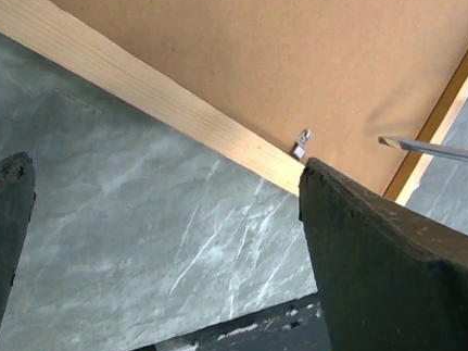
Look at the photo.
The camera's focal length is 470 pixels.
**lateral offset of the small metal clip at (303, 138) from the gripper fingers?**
0.064 m right

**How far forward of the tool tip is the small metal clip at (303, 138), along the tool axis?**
around 0.056 m

